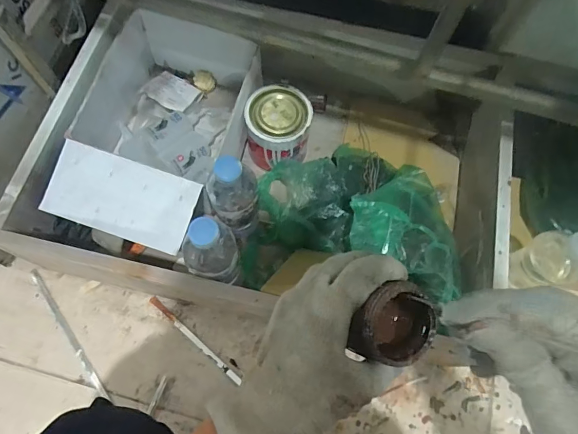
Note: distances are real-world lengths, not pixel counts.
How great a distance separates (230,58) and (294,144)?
25.1cm

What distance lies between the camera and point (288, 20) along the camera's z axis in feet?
1.945

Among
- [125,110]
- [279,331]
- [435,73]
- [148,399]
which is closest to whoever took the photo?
[279,331]

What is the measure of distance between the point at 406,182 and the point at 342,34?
23.9 centimetres

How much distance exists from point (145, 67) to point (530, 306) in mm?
671

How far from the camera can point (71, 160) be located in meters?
0.507

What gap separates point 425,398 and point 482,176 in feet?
1.074

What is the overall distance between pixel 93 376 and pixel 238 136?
39.7cm

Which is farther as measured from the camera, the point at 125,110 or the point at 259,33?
the point at 125,110

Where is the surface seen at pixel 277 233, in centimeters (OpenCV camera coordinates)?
(-1.7, 2.5, 60.1)

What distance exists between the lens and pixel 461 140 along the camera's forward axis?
2.214 feet

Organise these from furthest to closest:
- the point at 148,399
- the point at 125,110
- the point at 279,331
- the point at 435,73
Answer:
the point at 125,110
the point at 148,399
the point at 435,73
the point at 279,331

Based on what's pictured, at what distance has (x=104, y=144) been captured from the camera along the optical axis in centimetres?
60.1

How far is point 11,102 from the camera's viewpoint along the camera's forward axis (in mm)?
518

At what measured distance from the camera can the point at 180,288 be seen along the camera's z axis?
0.497 m

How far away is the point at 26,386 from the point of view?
548 millimetres

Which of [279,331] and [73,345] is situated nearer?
[279,331]

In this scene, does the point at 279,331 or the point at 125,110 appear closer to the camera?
the point at 279,331

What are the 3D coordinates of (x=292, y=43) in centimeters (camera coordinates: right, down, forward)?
(0.4, -22.1, 51.3)

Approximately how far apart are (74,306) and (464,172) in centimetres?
63.8

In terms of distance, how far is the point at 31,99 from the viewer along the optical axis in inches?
21.43

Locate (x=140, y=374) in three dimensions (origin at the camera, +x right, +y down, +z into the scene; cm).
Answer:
(-21.0, 22.2, 56.8)

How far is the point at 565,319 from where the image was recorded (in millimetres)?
168
